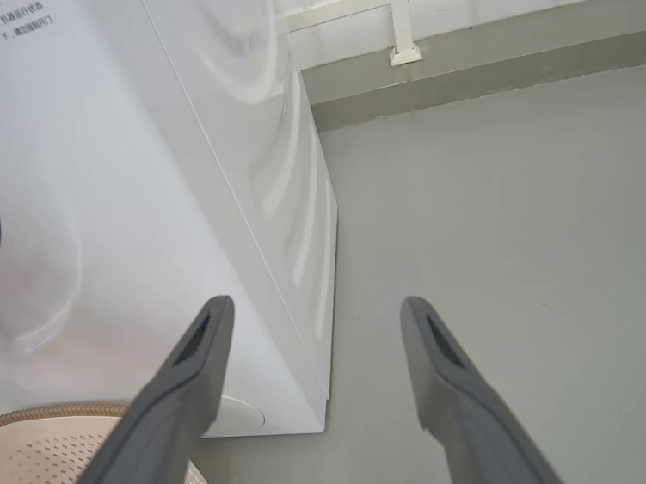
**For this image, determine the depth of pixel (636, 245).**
~0.606 meters

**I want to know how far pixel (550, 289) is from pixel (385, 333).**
~0.232 meters

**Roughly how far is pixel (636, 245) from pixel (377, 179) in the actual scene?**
~0.467 meters

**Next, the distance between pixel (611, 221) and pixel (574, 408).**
~0.334 meters

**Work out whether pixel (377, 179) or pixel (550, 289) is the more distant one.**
Pixel (377, 179)

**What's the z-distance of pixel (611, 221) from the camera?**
~0.655 meters

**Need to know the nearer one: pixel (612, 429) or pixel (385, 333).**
Pixel (612, 429)

